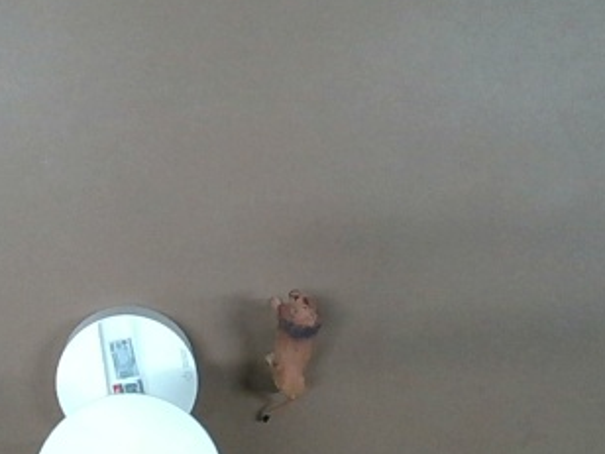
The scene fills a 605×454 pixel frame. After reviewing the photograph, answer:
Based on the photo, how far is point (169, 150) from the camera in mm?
630

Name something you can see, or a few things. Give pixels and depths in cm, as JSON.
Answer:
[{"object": "lion statue", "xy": [289, 354], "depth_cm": 62.3}]

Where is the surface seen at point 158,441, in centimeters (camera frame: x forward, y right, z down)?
(44.9, -8.7, 13.1)

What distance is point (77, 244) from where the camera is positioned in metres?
0.62

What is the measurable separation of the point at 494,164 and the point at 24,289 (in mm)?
414

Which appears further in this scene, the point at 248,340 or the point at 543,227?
the point at 543,227

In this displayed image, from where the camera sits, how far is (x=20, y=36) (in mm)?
595

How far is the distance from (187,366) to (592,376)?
37.5 centimetres

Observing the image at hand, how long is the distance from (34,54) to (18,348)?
245 millimetres

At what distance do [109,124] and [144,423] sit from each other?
271mm

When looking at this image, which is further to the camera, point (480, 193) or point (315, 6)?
point (480, 193)

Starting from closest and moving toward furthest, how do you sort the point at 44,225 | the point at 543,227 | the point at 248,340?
the point at 44,225, the point at 248,340, the point at 543,227

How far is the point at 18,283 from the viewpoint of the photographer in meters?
0.61

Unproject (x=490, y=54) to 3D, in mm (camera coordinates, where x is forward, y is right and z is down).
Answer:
(678, 152, -141)

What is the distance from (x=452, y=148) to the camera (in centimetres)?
68.0

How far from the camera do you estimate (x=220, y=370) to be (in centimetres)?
65.9

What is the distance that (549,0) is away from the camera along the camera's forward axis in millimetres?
683

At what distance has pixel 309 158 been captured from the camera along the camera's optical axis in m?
0.66
